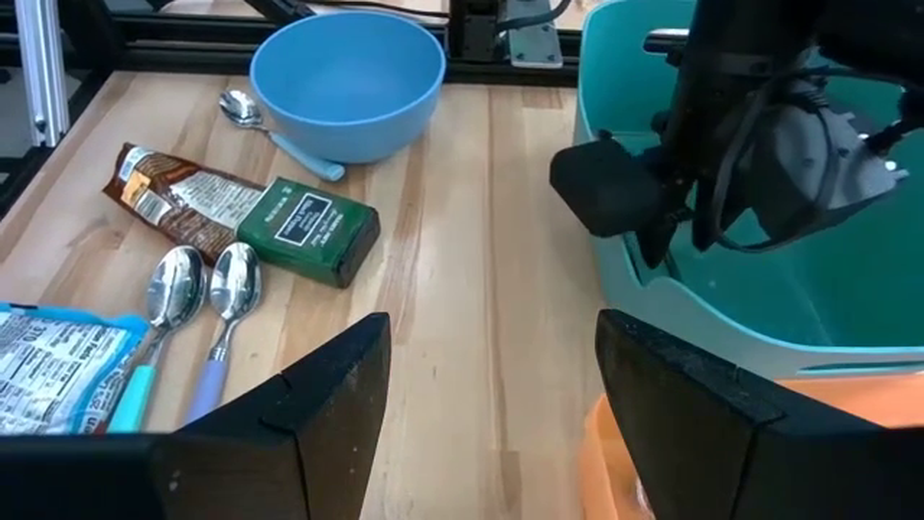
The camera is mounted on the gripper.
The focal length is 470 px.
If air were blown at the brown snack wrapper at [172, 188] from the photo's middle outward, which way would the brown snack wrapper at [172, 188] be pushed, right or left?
left
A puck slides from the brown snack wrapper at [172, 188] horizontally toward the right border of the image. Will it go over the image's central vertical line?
yes
